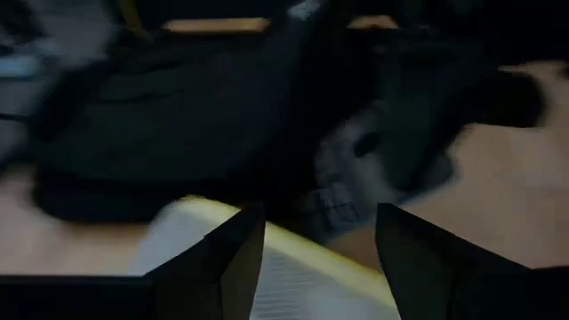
Camera-wise, point column 413, row 300 or point column 88, row 144, which is closer? Point column 413, row 300.
Please report the distance between the lens and point column 413, row 15. (in cm) 14.8cm.
Could you check if point column 142, row 205 is closer to the camera than 60cm? Answer yes or no. Yes.
Quick one: point column 495, row 170 or point column 392, row 248, which is farther out from the camera? Point column 495, row 170.
Report the depth value at point column 188, row 61. (in cm) 39.0cm.
